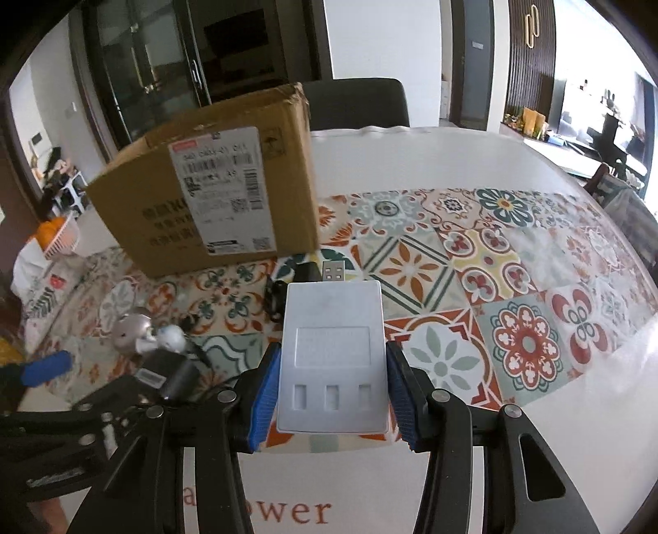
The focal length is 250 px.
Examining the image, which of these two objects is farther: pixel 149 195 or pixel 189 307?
pixel 189 307

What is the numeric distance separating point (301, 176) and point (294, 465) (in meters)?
0.213

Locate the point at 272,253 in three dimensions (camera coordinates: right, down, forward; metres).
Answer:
(-0.061, -0.030, 0.252)

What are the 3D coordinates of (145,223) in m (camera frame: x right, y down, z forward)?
(-0.185, -0.059, 0.196)

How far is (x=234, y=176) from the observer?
0.580 ft

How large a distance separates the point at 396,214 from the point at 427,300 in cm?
12.5

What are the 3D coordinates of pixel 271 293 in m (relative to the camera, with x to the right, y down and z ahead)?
(-0.054, 0.009, 0.222)

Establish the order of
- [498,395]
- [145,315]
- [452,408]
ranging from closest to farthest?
[452,408] < [498,395] < [145,315]

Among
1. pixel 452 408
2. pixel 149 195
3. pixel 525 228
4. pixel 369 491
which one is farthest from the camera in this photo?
pixel 525 228

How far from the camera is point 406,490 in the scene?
120 millimetres

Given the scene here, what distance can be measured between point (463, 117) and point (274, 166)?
3.813 m

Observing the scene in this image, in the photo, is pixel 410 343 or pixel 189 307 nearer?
pixel 410 343

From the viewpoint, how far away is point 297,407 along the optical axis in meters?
0.098

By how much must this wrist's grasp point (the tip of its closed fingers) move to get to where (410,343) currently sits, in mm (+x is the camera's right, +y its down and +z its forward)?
(59, 11, 58)

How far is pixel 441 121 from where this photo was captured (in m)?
2.662

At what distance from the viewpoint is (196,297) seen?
239 mm

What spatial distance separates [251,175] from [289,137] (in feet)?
0.141

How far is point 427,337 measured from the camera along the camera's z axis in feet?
0.620

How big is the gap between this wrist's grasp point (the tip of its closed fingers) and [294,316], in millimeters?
30

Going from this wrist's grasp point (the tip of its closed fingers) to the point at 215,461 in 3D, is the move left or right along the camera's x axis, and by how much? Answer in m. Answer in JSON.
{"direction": "left", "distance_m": 0.030}

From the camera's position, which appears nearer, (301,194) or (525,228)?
(301,194)

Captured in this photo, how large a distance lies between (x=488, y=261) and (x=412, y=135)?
380 mm

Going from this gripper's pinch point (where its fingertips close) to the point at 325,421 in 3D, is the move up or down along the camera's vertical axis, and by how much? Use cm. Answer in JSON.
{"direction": "down", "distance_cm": 2.1}

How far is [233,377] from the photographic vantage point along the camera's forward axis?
6.99 inches

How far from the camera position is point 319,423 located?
0.308 feet

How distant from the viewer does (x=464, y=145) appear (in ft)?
1.398

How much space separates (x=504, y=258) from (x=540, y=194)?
0.229 m
